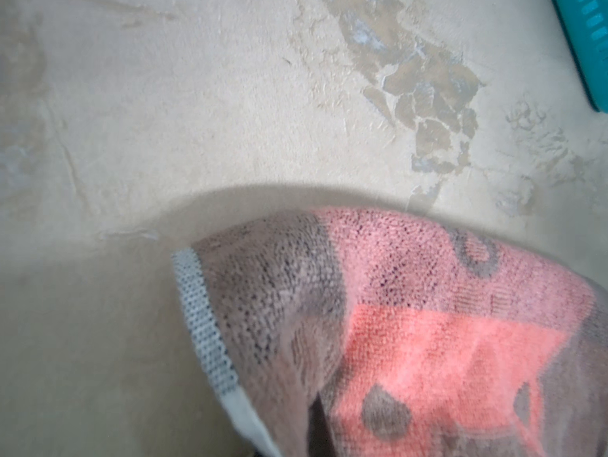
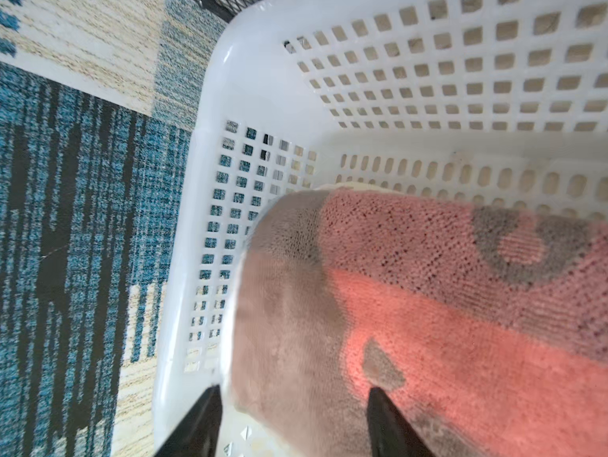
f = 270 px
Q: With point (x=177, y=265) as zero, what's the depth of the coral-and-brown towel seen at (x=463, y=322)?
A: Depth difference is -7 cm.
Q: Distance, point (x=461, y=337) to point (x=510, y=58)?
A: My estimate is 10 cm.
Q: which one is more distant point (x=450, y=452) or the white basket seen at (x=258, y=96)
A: The white basket seen at (x=258, y=96) is further away.
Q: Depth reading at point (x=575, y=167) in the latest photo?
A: I'd estimate 14 cm.
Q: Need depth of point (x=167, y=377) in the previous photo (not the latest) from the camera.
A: It's about 9 cm away.
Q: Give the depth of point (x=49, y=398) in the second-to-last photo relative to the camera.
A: 7 cm or so.
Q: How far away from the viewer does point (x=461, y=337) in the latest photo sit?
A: Roughly 11 cm from the viewpoint.
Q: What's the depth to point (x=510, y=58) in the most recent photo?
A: About 11 cm.
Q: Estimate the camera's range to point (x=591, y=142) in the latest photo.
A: Its depth is about 13 cm.
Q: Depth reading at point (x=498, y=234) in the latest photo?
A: About 10 cm.
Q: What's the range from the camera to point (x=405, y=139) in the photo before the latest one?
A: 15 cm, roughly.
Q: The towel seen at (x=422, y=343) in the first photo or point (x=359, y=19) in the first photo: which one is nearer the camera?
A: That would be the towel seen at (x=422, y=343) in the first photo.
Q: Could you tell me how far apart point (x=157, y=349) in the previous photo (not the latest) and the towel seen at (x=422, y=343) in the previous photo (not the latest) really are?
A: About 10 cm, straight-line.
